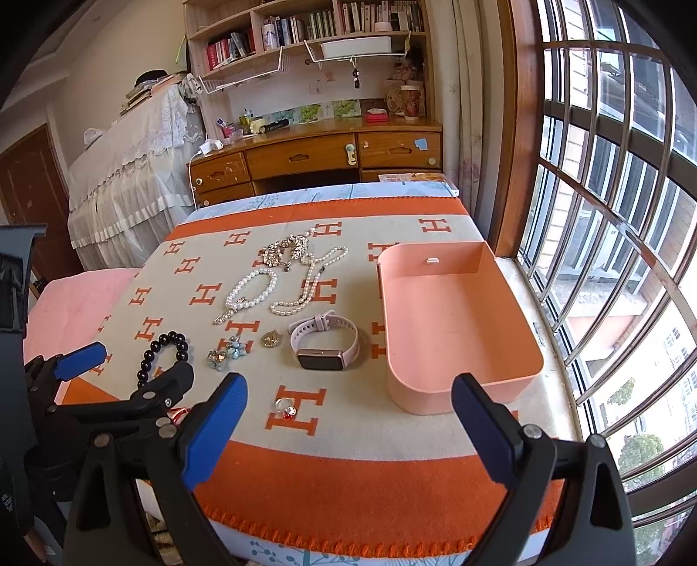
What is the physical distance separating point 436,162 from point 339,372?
0.998m

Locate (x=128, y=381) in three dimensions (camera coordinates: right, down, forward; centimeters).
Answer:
(-29.1, 10.7, 24.7)

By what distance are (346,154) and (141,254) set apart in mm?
1357

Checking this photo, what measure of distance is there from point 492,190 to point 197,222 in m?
0.961

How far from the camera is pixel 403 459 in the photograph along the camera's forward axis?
177 millimetres

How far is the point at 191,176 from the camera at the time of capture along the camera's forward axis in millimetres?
1046

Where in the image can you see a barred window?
[610,218]

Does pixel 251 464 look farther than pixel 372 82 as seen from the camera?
No

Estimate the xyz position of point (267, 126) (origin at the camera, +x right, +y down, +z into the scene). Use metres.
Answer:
(-0.456, -0.970, 1.204)

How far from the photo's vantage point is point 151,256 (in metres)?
0.478

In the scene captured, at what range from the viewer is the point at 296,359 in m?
0.257

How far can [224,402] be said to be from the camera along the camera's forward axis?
0.089 m

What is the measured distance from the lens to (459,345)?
9.61 inches

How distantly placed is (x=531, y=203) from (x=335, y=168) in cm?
77.1

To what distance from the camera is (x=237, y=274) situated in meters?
0.373

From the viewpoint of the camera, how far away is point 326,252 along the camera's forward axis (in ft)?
1.255

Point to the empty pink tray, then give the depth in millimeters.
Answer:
[453,322], 264 millimeters

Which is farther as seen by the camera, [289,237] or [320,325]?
[289,237]

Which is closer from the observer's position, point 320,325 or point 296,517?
point 296,517
